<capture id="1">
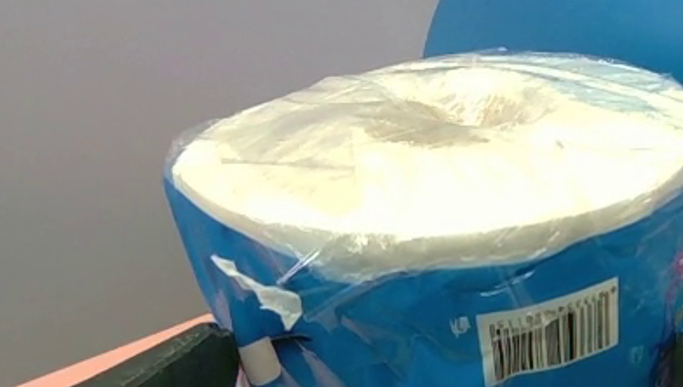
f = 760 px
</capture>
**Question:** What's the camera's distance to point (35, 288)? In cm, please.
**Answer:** 38.3

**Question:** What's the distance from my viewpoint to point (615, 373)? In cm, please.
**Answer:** 12.4

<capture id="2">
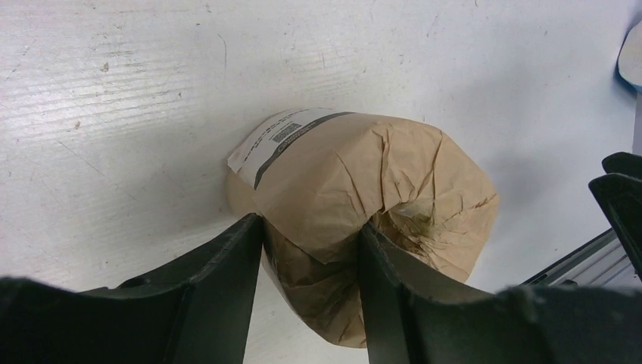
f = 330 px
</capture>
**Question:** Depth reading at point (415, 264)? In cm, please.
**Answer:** 9.0

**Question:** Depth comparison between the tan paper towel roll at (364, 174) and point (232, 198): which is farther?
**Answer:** point (232, 198)

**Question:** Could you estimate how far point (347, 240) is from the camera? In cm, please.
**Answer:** 12.3

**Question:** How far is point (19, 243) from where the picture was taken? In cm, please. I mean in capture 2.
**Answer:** 16.8

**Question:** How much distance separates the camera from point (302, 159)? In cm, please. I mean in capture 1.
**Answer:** 14.3

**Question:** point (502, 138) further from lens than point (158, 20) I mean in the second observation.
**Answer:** Yes.

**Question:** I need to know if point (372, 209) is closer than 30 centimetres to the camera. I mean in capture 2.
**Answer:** Yes.

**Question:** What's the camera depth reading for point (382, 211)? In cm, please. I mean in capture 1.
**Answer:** 12.1

